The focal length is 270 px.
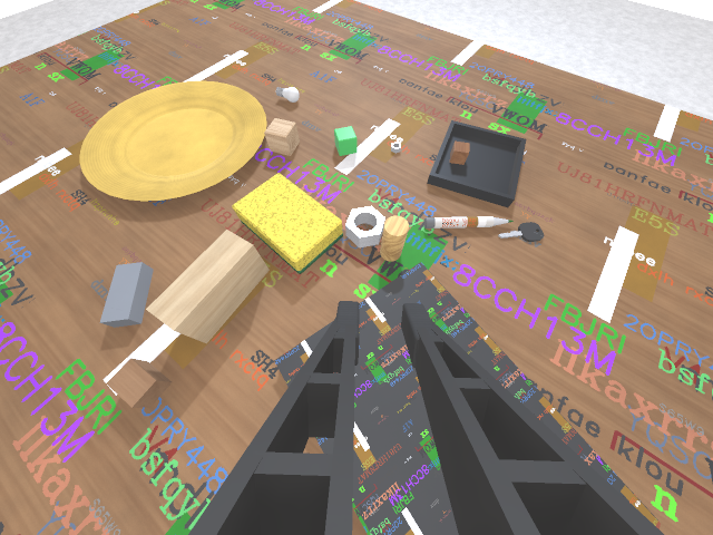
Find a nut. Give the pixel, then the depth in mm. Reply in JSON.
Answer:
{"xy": [367, 219], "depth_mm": 303}

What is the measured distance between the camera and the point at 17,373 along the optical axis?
0.237m

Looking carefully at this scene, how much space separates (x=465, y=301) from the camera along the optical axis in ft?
0.879

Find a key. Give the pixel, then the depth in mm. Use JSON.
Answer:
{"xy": [526, 232], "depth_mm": 301}

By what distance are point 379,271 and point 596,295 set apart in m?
0.220

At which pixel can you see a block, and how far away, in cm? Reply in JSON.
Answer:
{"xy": [211, 288], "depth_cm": 22.0}

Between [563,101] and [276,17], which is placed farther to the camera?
[276,17]

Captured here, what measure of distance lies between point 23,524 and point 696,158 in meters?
0.787

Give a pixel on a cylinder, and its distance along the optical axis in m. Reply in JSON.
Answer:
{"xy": [393, 237], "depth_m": 0.248}

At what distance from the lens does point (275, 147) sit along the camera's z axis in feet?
1.164

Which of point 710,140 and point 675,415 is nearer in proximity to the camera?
point 675,415

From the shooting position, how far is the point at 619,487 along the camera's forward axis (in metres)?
0.190

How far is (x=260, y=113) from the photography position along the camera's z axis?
379mm

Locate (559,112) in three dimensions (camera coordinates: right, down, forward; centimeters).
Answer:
(30.7, -23.5, 40.4)

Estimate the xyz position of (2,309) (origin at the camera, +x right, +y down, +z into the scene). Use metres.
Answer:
(-0.349, 0.041, 0.264)

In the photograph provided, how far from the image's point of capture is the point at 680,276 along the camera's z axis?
28.0cm

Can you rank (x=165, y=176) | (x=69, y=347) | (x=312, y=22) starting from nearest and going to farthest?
(x=69, y=347) → (x=165, y=176) → (x=312, y=22)

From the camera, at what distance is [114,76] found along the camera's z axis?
0.446 m

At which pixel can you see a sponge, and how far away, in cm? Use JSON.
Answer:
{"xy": [289, 222], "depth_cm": 27.6}

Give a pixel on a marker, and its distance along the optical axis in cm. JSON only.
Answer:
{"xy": [462, 222], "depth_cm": 29.8}

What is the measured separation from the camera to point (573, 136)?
0.379 meters

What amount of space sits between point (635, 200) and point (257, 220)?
1.467ft

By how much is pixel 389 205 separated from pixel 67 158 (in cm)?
43.4
